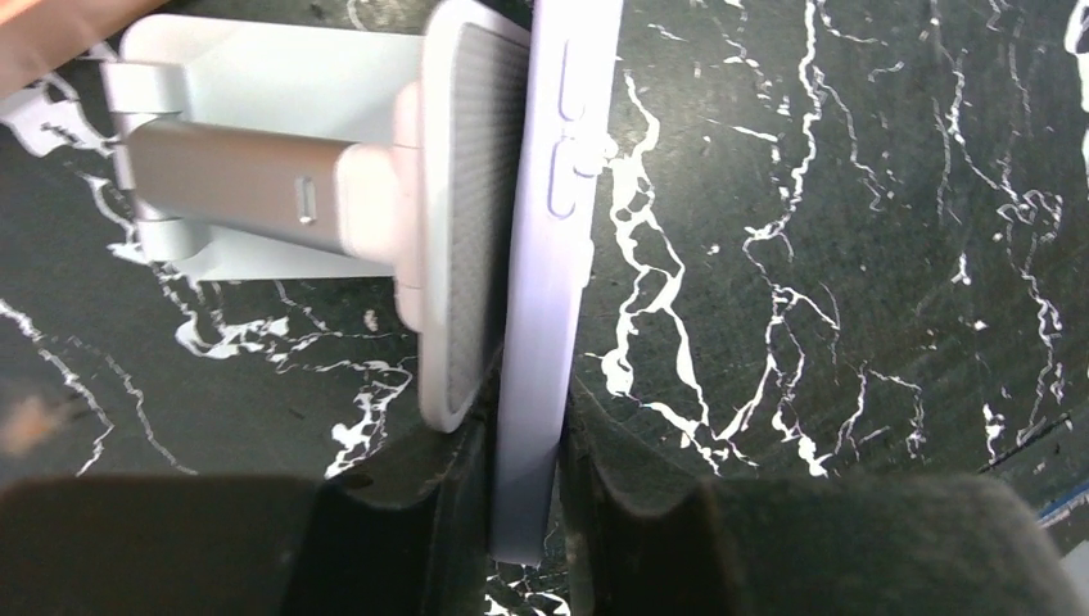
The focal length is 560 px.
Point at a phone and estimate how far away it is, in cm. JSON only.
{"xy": [577, 26], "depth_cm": 7.3}
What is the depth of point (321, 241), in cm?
10.3
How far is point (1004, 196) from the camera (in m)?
0.227
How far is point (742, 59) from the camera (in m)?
0.176
